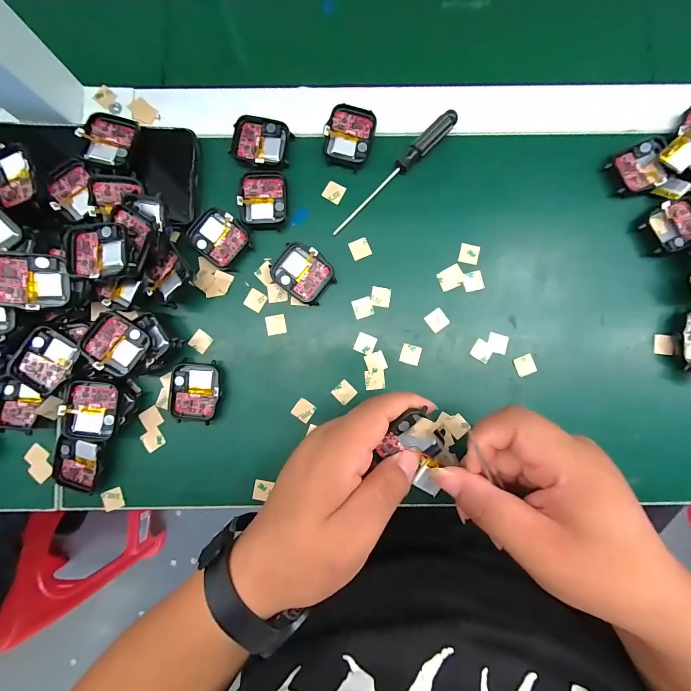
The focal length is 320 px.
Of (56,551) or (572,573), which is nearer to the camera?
(572,573)

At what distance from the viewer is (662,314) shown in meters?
0.26

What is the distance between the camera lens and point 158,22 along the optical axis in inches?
21.69

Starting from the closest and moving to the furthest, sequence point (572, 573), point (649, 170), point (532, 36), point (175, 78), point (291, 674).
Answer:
1. point (572, 573)
2. point (291, 674)
3. point (649, 170)
4. point (175, 78)
5. point (532, 36)

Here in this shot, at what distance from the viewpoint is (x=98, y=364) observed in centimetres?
22.6

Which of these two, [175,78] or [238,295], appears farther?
[175,78]

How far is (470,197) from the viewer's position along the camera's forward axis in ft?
0.88

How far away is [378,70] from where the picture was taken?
76.4 centimetres

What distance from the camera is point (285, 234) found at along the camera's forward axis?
0.26 m

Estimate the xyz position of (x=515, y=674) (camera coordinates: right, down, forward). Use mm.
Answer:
(102, 197, 194)

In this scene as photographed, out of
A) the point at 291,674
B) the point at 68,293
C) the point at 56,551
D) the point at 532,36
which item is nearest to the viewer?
the point at 291,674

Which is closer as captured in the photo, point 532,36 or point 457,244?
point 457,244

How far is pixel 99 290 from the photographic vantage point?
0.799 feet

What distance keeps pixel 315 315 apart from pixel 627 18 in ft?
4.46

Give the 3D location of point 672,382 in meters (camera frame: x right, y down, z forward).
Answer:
(0.262, 0.029, 0.258)

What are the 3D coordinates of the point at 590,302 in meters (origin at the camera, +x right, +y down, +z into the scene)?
(0.198, -0.035, 0.261)

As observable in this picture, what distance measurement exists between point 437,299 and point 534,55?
1.32 metres

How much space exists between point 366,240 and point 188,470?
0.23 m

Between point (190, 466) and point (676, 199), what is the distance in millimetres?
437

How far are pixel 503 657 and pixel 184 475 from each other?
250 millimetres

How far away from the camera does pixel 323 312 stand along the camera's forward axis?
0.846 feet

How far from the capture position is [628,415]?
25.7 cm

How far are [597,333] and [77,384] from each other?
1.313 feet
